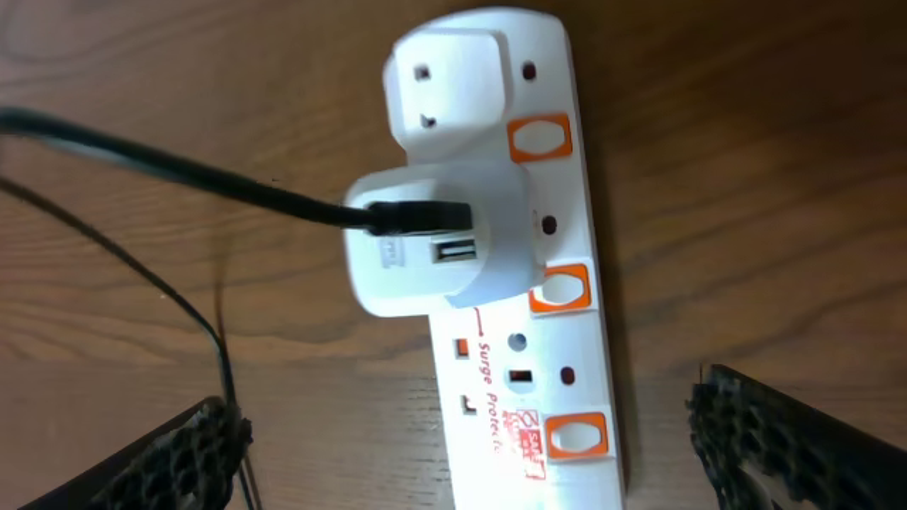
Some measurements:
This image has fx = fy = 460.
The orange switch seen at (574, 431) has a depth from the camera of 16 centimeters.
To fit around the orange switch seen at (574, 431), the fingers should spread 2 centimeters.
